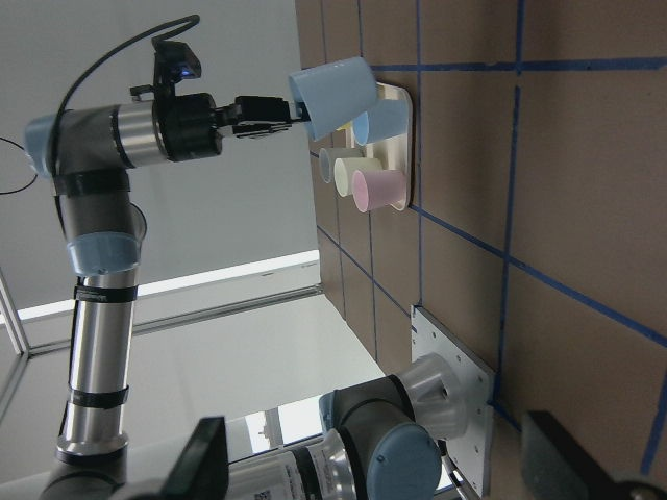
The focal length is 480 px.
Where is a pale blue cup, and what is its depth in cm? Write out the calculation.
Position in the image: (339, 89)
Edge pixels: (306, 106), (373, 77)
Span in the image = √((373 − 306)² + (106 − 77)²) = 73 px
True span ≈ 8.4 cm
Depth = focal length × true span / span in the image = 480 × 8.4 / 73 = 55.2 cm
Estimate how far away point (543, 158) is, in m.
0.54
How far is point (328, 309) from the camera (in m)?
1.92
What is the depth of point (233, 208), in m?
1.81
